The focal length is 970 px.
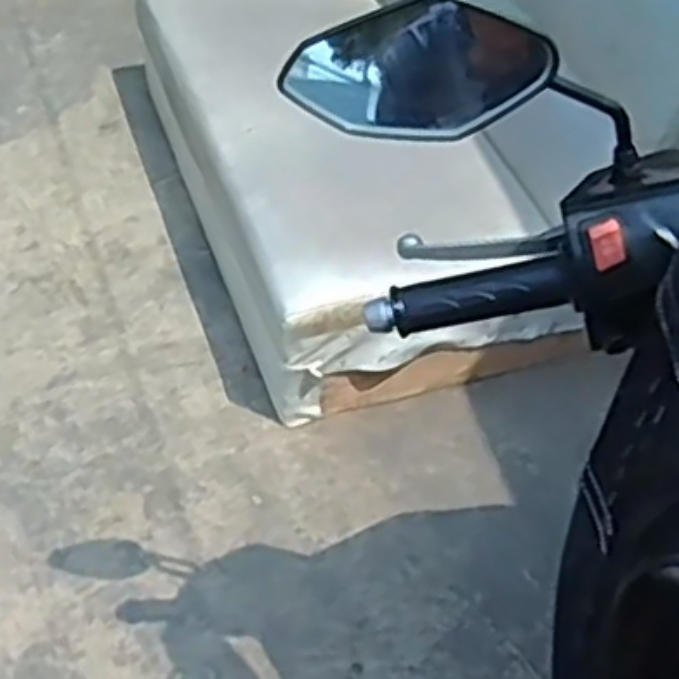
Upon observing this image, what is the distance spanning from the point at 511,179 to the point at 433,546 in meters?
0.572

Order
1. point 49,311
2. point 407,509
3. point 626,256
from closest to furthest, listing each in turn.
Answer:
point 626,256, point 407,509, point 49,311

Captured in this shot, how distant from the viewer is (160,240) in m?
1.804

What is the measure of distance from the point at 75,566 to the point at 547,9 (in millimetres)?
1094

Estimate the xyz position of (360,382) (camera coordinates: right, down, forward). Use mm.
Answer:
(30, 66, 1557)

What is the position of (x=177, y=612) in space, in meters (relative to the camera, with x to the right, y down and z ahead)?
(-0.224, 0.373, 1.352)

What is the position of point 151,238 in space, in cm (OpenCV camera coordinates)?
(-35.5, -19.0, 180.2)

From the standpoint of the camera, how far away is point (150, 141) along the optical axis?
6.366ft

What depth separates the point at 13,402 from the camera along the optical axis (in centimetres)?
154.8

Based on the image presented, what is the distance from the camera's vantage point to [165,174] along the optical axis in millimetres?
1882

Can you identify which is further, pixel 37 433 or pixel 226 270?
pixel 226 270

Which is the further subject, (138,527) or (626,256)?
(138,527)

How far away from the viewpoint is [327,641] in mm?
1338

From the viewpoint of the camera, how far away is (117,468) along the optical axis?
148.7 cm

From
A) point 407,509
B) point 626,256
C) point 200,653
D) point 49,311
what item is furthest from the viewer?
point 49,311

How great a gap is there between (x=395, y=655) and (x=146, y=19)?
4.026 feet

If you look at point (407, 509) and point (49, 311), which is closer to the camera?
point (407, 509)

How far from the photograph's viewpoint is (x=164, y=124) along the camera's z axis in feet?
6.377

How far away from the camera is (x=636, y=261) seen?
0.588 metres

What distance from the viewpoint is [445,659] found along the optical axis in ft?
4.435

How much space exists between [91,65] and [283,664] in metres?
1.377

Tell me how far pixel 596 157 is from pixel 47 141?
1.090 m

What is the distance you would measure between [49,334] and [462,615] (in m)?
0.807
